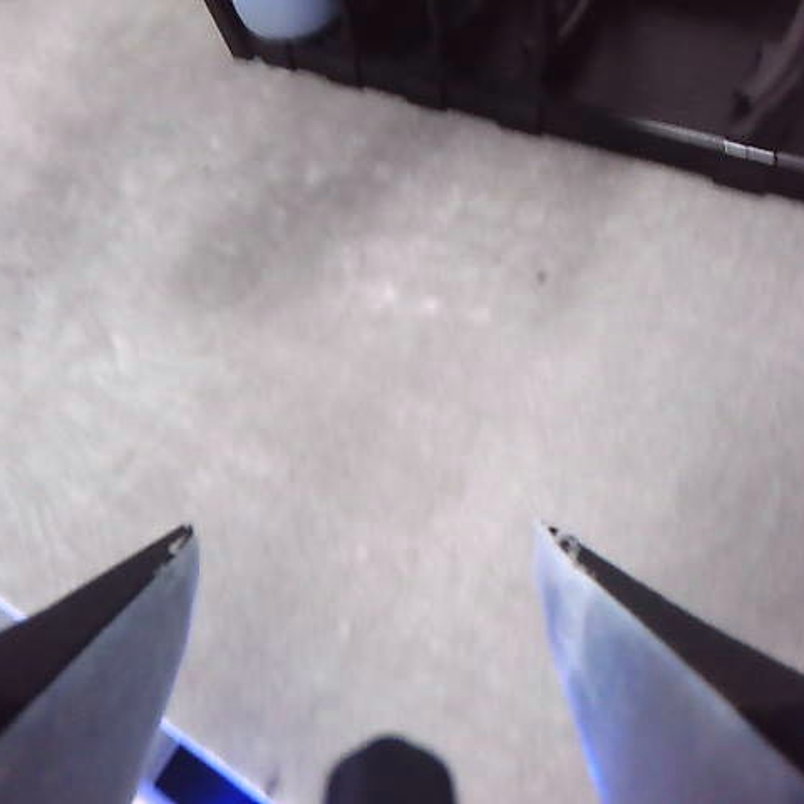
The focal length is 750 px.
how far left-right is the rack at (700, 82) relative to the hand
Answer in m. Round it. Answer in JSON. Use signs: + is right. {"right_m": 0.16}
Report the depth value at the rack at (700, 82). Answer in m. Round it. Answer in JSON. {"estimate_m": 0.38}
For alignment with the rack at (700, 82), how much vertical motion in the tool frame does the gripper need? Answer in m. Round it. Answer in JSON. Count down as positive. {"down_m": -0.08}
